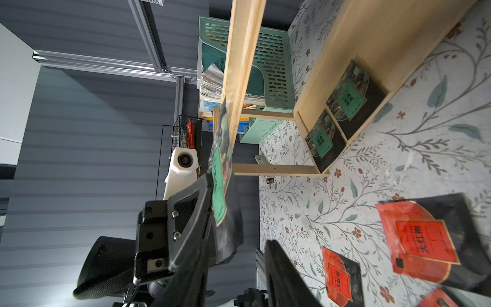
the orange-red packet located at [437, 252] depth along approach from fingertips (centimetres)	5.9
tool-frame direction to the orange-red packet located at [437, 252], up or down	down
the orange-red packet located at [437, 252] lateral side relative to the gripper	right
